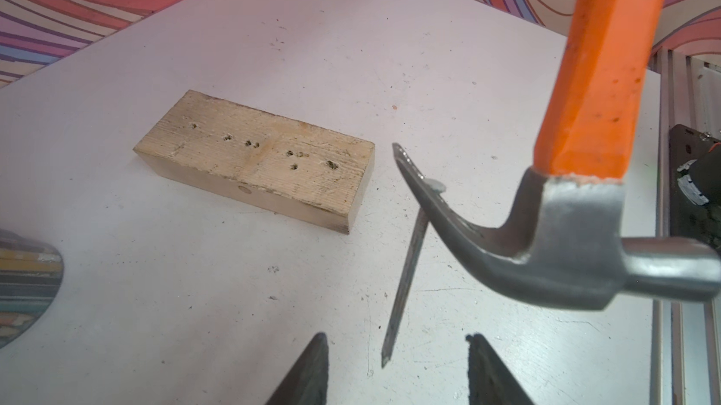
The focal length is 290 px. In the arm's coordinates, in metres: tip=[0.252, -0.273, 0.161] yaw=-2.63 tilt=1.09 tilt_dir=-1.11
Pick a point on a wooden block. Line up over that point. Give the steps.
Wooden block: pixel (286, 166)
Going straight down, the gripper lands at: (376, 380)
Gap right in the image ≈ -0.088 m
Gap up in the image ≈ 0.152 m
Image right, in the arm's axes = (cos(yaw), sin(yaw)) = (cos(-2.63), sin(-2.63)) = (-0.872, -0.490)
Image up, in the arm's axes = (-sin(yaw), cos(yaw)) = (0.490, -0.872)
Move = gap right * image right + gap up * image up = -0.088 * (-0.872, -0.490) + 0.152 * (0.490, -0.872) = (0.151, -0.089) m
Goal = tip + move = (0.252, -0.273) + (0.151, -0.089) = (0.403, -0.362) m
Distance to move = sqrt(0.151^2 + (-0.089)^2) = 0.175 m
Lined up to begin with (within 0.02 m)? 0.175 >= 0.02, so no
